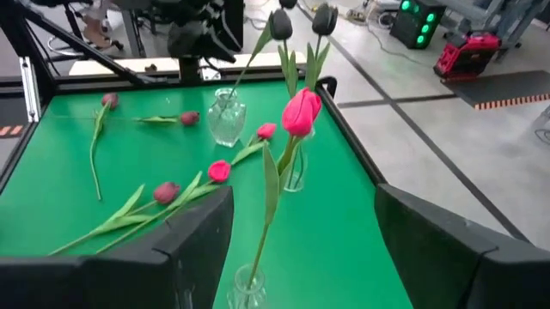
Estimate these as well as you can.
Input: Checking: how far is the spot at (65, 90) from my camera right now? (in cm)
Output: Relative to the camera, the spot at (65, 90) sits at a depth of 72.1 cm.
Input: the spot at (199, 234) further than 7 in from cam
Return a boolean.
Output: false
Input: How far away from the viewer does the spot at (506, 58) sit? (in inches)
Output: The estimated depth of the spot at (506, 58) from the camera is 124.9 in.
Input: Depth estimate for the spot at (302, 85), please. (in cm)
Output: The spot at (302, 85) sits 85.9 cm from the camera.
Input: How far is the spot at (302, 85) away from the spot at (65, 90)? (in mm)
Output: The Euclidean distance from the spot at (302, 85) to the spot at (65, 90) measures 650 mm.
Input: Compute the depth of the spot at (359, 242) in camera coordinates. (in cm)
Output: From the lens, the spot at (359, 242) is about 49.8 cm away.
